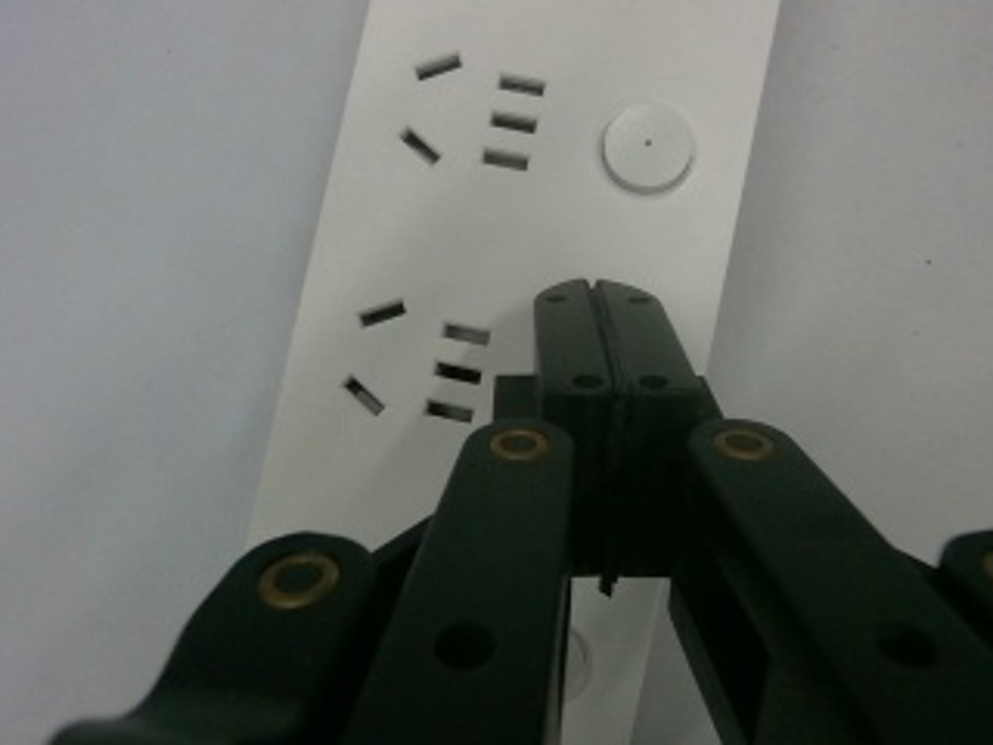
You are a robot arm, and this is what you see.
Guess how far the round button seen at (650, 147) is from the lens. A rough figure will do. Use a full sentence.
From the viewpoint of this photo, the round button seen at (650, 147) is 11 cm away.
